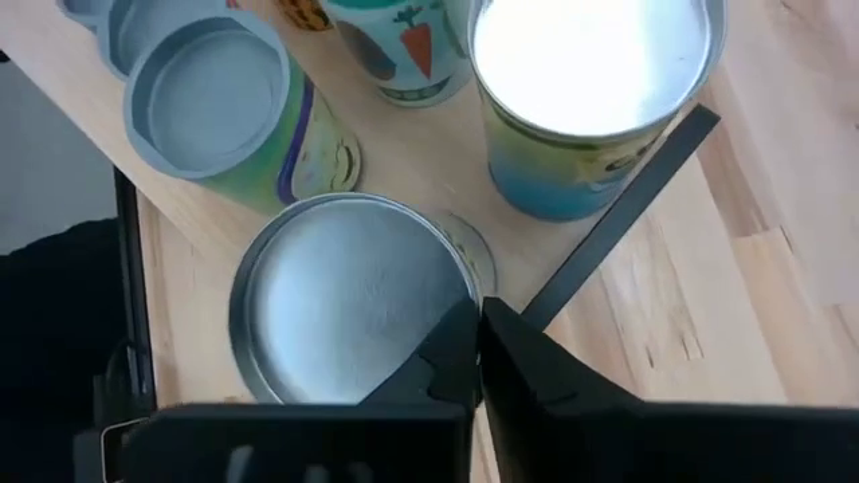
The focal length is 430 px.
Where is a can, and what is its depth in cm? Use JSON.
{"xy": [353, 274], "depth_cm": 12.0}
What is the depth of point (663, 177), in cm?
17.1
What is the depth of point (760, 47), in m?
0.353
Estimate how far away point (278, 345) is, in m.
0.123
